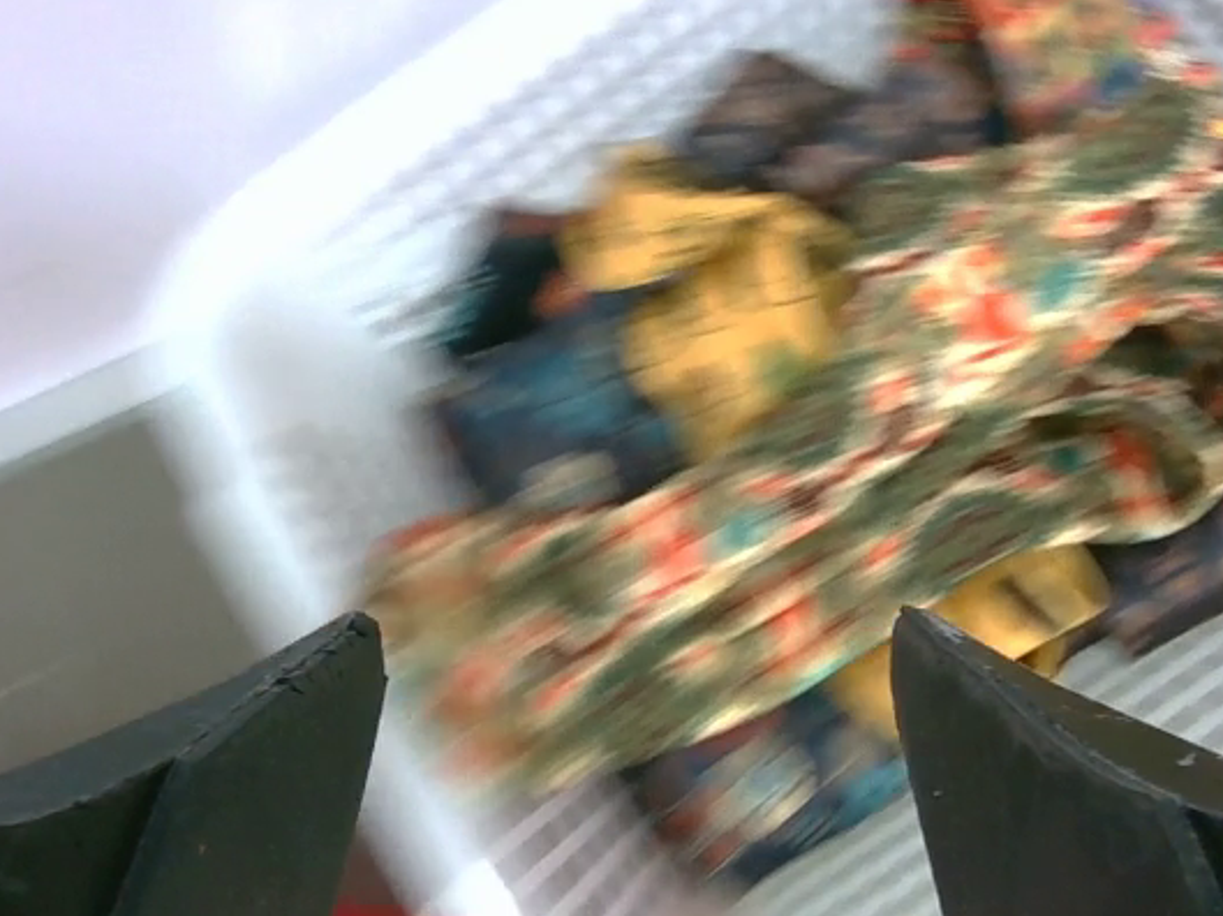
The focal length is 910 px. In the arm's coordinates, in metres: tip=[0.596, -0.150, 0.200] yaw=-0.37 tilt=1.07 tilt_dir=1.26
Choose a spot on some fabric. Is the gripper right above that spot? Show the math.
Fabric: pixel (1043, 371)
Spot straight below the gripper: (678, 659)
Gap right in the image ≈ 0.096 m
Gap up in the image ≈ 0.073 m
Image right, in the arm's axes = (cos(yaw), sin(yaw)) = (cos(-0.37), sin(-0.37)) = (0.932, -0.362)
Image up, in the arm's axes = (-sin(yaw), cos(yaw)) = (0.362, 0.932)
Move = gap right × image right + gap up × image up = 0.096 × (0.932, -0.362) + 0.073 × (0.362, 0.932) = (0.116, 0.033) m
New position = tip + move = (0.596, -0.150) + (0.116, 0.033) = (0.712, -0.117) m
Length of the move = √(0.116² + 0.033²) = 0.121 m
Lined up (within 0.02 m)? 0.121 ≥ 0.02, so no
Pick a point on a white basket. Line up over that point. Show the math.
White basket: pixel (294, 308)
Spot straight below the gripper: (678, 659)
Gap right in the image ≈ -0.104 m
Gap up in the image ≈ 0.095 m
Image right, in the arm's axes = (cos(yaw), sin(yaw)) = (cos(-0.37), sin(-0.37)) = (0.932, -0.362)
Image up, in the arm's axes = (-sin(yaw), cos(yaw)) = (0.362, 0.932)
Move = gap right × image right + gap up × image up = -0.104 × (0.932, -0.362) + 0.095 × (0.362, 0.932) = (-0.063, 0.126) m
New position = tip + move = (0.596, -0.150) + (-0.063, 0.126) = (0.533, -0.024) m
Length of the move = √((-0.063)² + 0.126²) = 0.141 m
Lined up to begin with (within 0.02 m)? 0.141 ≥ 0.02, so no
